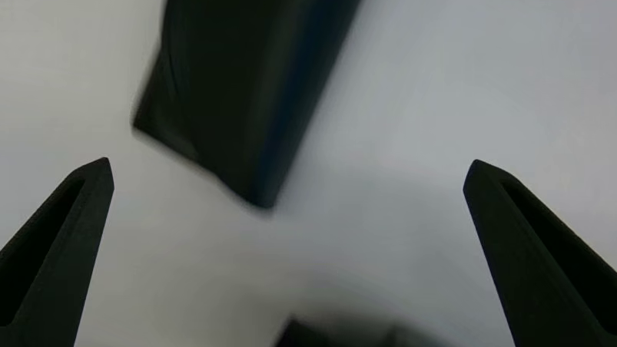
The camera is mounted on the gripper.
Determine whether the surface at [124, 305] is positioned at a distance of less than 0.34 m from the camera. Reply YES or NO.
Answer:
YES.
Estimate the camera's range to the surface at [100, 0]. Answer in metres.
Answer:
~0.257 m.
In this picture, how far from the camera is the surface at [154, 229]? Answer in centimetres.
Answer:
~24.2 cm.
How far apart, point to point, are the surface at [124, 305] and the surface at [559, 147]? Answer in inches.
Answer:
~8.4 in.
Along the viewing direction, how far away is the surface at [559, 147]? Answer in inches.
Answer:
~8.9 in.
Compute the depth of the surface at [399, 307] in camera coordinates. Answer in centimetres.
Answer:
~22.4 cm.
